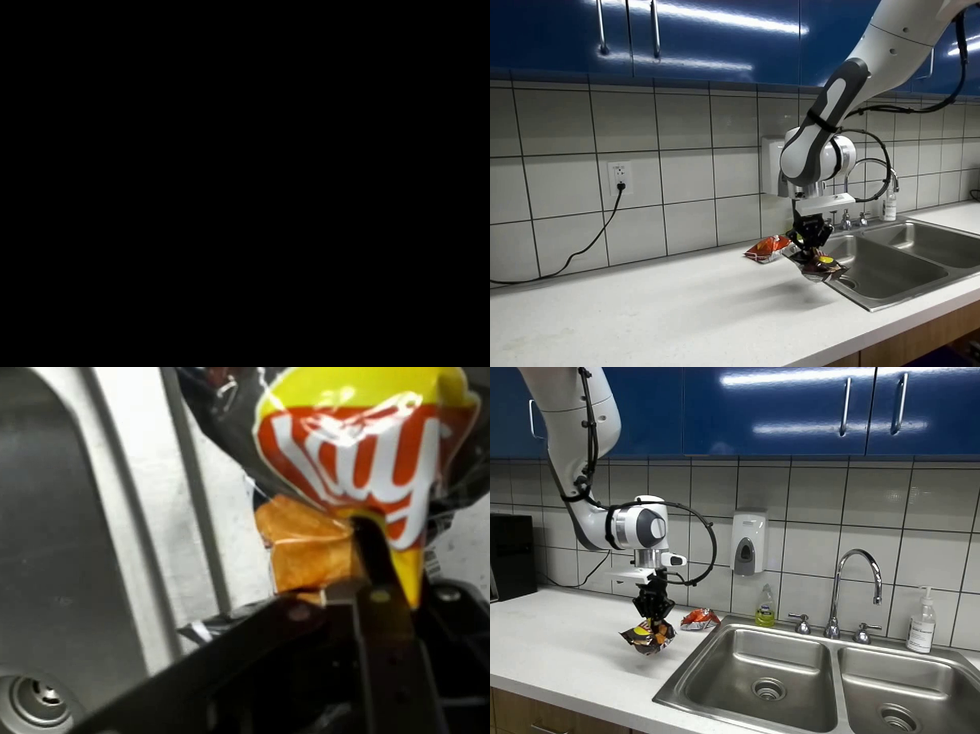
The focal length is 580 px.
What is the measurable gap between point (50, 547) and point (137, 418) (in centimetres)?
20.8

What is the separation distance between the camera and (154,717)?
0.310ft

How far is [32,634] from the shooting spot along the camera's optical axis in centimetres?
46.3

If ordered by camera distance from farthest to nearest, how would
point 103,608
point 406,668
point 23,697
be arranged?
point 23,697
point 103,608
point 406,668

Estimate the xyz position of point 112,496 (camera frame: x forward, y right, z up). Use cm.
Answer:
(27.3, -6.1, 2.6)

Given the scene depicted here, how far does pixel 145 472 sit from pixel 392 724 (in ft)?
0.662

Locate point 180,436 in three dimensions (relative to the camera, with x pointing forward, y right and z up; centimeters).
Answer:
(25.6, -2.8, 5.1)

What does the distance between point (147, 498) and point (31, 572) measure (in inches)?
8.33

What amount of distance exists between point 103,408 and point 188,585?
3.57 inches

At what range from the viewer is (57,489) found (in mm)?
412

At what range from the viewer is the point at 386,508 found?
133 millimetres

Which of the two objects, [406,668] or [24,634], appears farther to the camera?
[24,634]

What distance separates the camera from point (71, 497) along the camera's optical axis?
41.3cm

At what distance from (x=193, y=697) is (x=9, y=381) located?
34.4 centimetres

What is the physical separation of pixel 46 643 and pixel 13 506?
0.112m

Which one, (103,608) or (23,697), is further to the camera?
(23,697)

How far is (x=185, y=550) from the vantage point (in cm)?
27.5

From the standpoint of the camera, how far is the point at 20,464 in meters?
0.408

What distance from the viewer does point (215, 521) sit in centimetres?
27.1

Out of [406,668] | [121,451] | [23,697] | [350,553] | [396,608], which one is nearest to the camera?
[406,668]

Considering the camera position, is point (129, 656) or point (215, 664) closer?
point (215, 664)

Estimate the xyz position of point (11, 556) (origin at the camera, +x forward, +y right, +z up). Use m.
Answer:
(0.439, -0.171, -0.004)

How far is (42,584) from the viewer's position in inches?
17.51
